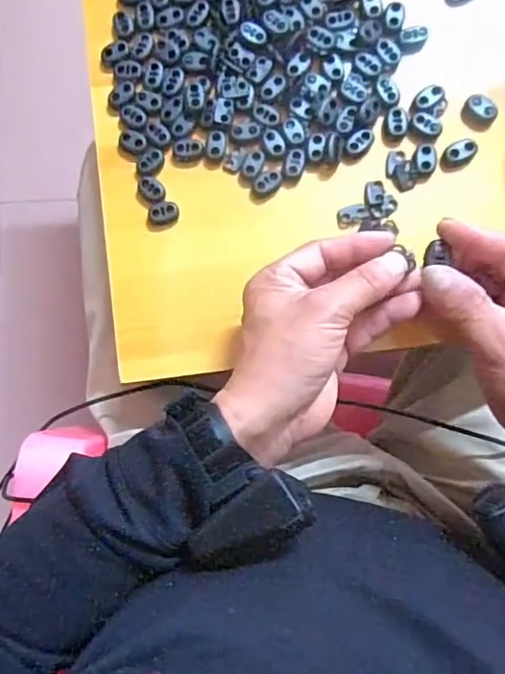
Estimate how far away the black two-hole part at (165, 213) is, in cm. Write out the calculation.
Edges: (147, 214), (179, 214)
Physical size ≈ 2.2 cm
Size in the image = 179 − 147 = 32 px
Focal length ≈ 540 px
Distance from the camera = focal length × physical size / size in the image = 540 × 2.2 / 32 = 37.1 cm
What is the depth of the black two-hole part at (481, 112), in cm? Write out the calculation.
Edges: (461, 112), (498, 112)
Physical size ≈ 2.4 cm
Size in the image = 498 − 461 = 37 px
Distance from the camera = focal length × physical size / size in the image = 540 × 2.4 / 37 = 35.0 cm
